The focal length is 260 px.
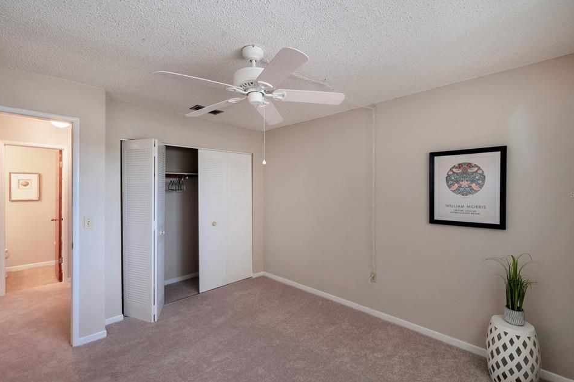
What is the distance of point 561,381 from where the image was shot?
1.92 metres

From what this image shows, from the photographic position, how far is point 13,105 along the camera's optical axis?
7.48ft

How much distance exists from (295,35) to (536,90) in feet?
6.45

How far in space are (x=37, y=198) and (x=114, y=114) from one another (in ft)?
10.5

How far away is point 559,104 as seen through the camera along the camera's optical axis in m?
1.97

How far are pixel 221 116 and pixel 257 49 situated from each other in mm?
1952

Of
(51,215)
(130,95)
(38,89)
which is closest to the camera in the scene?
(38,89)

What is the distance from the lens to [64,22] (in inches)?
64.8

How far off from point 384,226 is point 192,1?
265 centimetres

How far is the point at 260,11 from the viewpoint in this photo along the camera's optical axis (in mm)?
1512

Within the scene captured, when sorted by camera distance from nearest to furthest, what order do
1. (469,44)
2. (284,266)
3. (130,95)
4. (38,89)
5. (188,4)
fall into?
1. (188,4)
2. (469,44)
3. (38,89)
4. (130,95)
5. (284,266)

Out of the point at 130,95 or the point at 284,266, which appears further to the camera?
the point at 284,266

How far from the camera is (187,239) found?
4.36 m

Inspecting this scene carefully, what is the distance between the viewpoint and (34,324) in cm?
288

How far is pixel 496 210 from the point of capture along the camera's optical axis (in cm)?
223

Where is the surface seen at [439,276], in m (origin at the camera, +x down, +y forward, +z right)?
(0.85, 2.57, 1.52)

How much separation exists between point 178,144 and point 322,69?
2.27 meters

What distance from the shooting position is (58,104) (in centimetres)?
249

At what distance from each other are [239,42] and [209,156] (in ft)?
7.50

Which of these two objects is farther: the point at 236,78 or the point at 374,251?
the point at 374,251

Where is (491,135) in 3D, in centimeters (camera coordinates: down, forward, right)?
(-49, 228, 179)

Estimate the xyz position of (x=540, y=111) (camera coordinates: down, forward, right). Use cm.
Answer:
(-63, 204, 201)

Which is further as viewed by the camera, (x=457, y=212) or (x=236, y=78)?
(x=457, y=212)
